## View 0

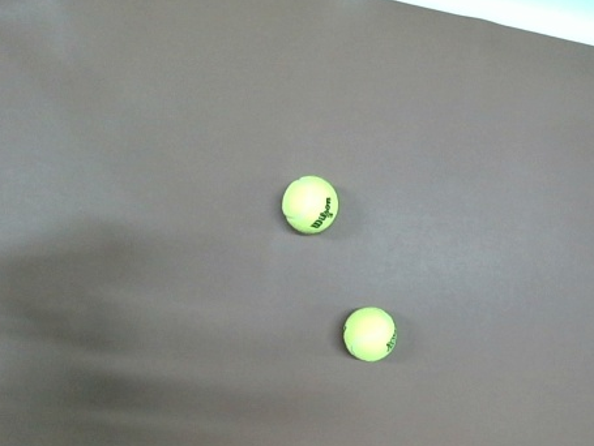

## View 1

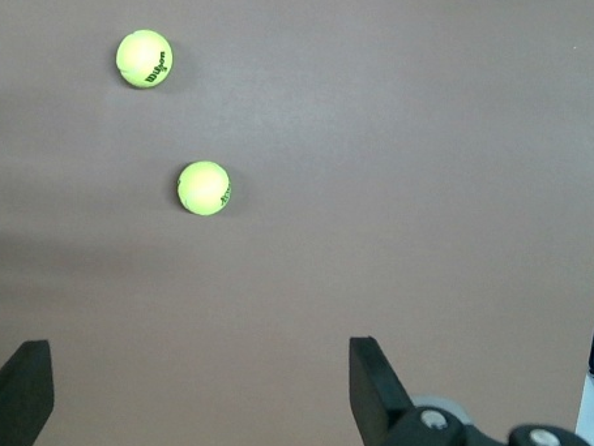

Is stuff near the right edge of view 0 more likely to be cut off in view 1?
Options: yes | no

no

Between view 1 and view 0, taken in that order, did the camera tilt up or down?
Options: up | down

up

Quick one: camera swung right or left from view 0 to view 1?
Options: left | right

right

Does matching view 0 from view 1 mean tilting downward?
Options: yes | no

no

